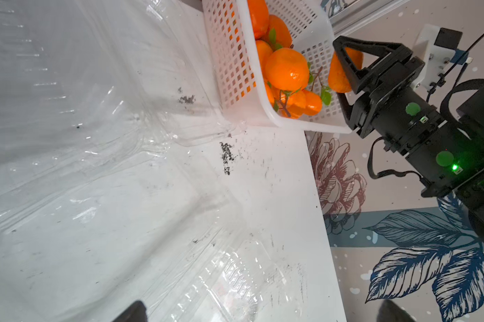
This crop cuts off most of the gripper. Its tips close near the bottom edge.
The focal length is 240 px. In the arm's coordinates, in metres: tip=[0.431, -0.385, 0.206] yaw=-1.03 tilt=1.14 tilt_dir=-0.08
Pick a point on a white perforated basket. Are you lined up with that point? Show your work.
White perforated basket: pixel (245, 102)
Where the gripper would land if it went straight down: (91, 290)
Gap right in the image ≈ 0.108 m
Gap up in the image ≈ 0.211 m
Image right, in the arm's axes = (cos(yaw), sin(yaw)) = (cos(-1.03), sin(-1.03)) = (0.515, -0.857)
Image up, in the arm's axes = (-sin(yaw), cos(yaw)) = (0.857, 0.515)
Move = gap right × image right + gap up × image up = 0.108 × (0.515, -0.857) + 0.211 × (0.857, 0.515) = (0.236, 0.016) m
New position = tip + move = (0.431, -0.385) + (0.236, 0.016) = (0.667, -0.369) m
Length of the move = √(0.236² + 0.016²) = 0.237 m
Lined up (within 0.02 m)? 0.237 ≥ 0.02, so no
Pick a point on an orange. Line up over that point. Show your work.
Orange: pixel (259, 9)
Where the gripper would land if it went straight down: (91, 290)
Gap right in the image ≈ 0.113 m
Gap up in the image ≈ 0.365 m
Image right, in the arm's axes = (cos(yaw), sin(yaw)) = (cos(-1.03), sin(-1.03)) = (0.515, -0.857)
Image up, in the arm's axes = (-sin(yaw), cos(yaw)) = (0.857, 0.515)
Move = gap right × image right + gap up × image up = 0.113 × (0.515, -0.857) + 0.365 × (0.857, 0.515) = (0.371, 0.091) m
New position = tip + move = (0.431, -0.385) + (0.371, 0.091) = (0.802, -0.294) m
Length of the move = √(0.371² + 0.091²) = 0.382 m
Lined up to begin with (within 0.02 m)? 0.382 ≥ 0.02, so no
